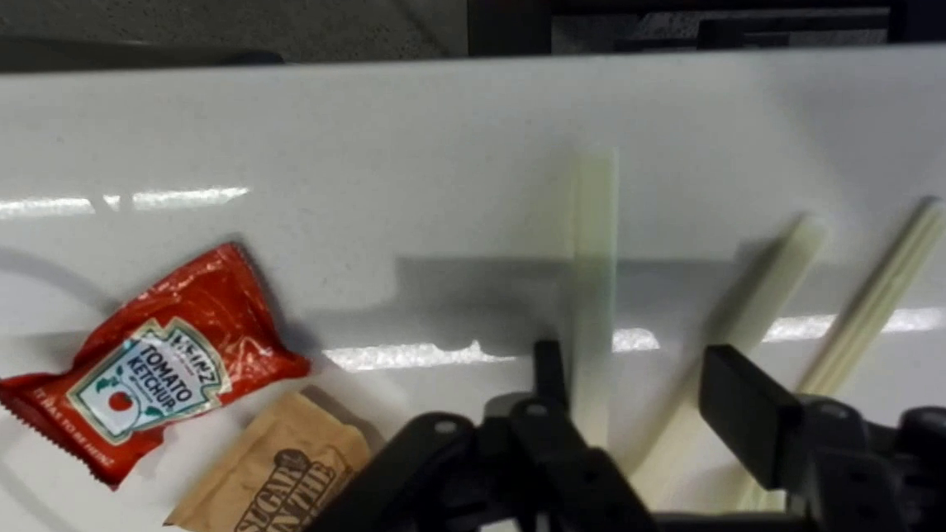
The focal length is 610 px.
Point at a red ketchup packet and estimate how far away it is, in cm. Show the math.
Pixel: (160, 363)
Edge pixels: (46, 438), (270, 305)
Size in the image = sqrt((270 - 46)^2 + (438 - 305)^2) = 261 px
Physical size ≈ 6.1 cm
Depth = focal length * physical size / size in the image = 610 * 6.1 / 261 = 14.3 cm
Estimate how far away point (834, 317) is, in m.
0.17
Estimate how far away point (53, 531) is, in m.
0.17
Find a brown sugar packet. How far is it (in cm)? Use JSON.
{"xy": [281, 480], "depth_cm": 16.7}
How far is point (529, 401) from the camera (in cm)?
12.9
